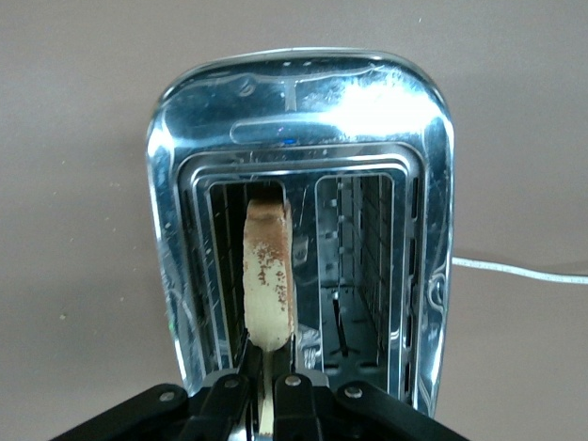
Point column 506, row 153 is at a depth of 0.343 m.
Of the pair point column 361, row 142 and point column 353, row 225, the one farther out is point column 353, row 225.
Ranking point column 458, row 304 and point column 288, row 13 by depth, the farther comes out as point column 458, row 304.
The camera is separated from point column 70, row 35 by 0.320 m.
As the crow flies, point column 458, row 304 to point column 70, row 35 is 0.459 m.
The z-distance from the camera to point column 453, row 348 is 0.405 m.
